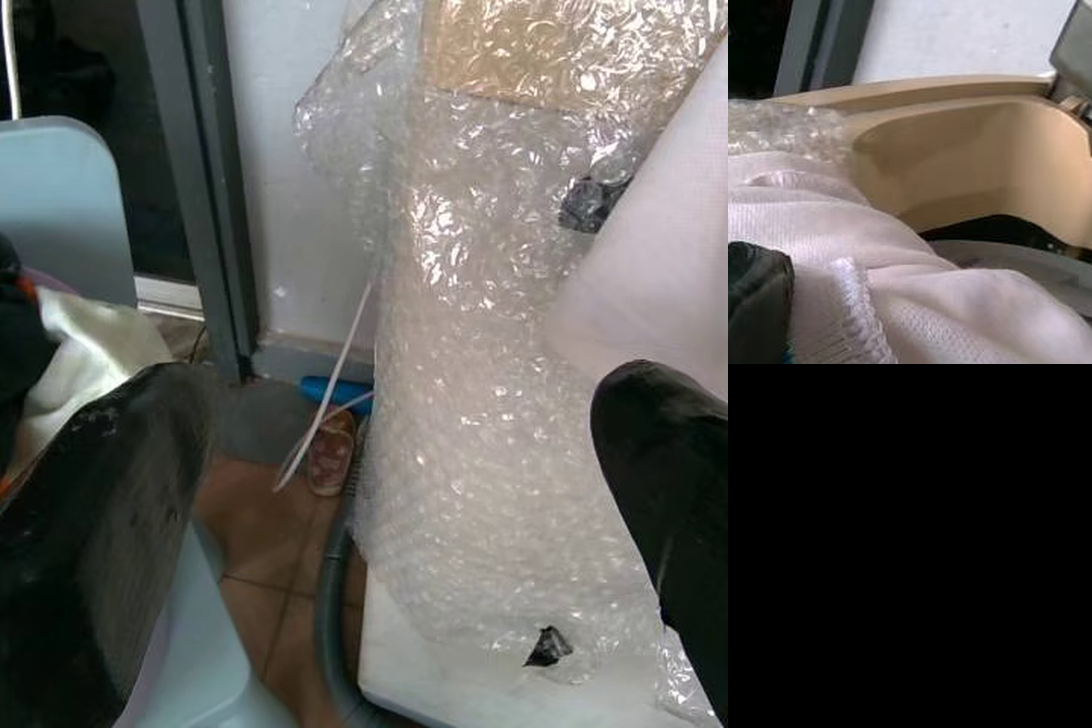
Taking 30 centimetres as the threshold, is pixel (1086,110) beyond it from the camera? Answer yes or no.
yes

Say how much deeper pixel (904,71) sits than pixel (789,343). A rough figure will do. Don't use digits.
sixty-nine centimetres

Quick check: how far is pixel (911,152) from pixel (1086,110)? A rough figure will do. Don't use digits.
seventeen centimetres

Please determine how far apart pixel (931,225) and pixel (904,71) are. A rough figure will do. Don't use digits.
forty centimetres

Quick one: pixel (780,163) or pixel (786,299), which is farther out from the camera?
pixel (780,163)

what is distance of pixel (931,225) to the camera
A rough figure will do. Don't use digits.
forty-three centimetres

